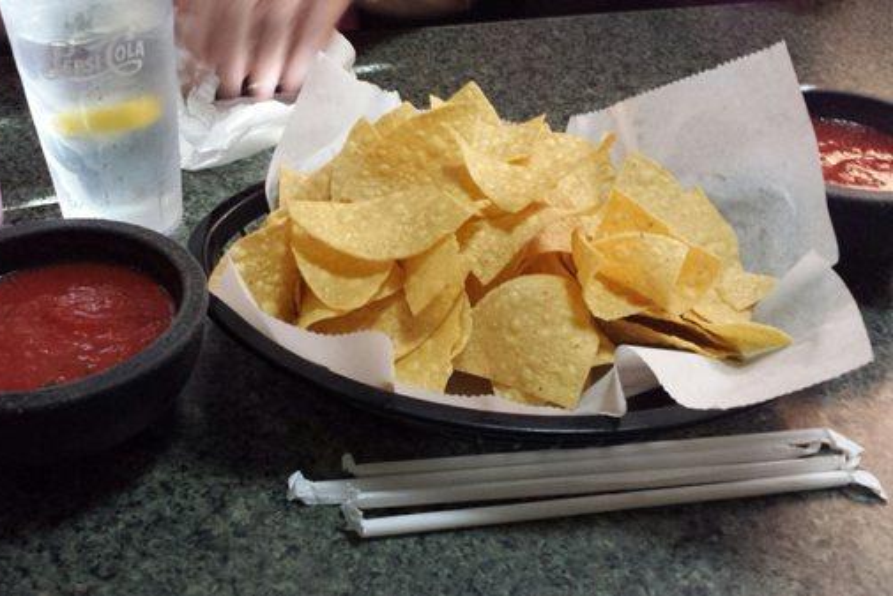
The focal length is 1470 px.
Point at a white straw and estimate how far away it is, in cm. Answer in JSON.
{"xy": [603, 503], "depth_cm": 53.5}
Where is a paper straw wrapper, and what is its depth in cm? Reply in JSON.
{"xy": [575, 466], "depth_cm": 54.0}
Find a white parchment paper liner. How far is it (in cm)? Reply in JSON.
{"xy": [695, 145], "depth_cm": 67.4}
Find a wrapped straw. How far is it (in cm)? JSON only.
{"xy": [586, 481], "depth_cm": 53.7}
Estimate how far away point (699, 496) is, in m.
0.54
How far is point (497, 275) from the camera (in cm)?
59.2
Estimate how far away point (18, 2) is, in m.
0.61
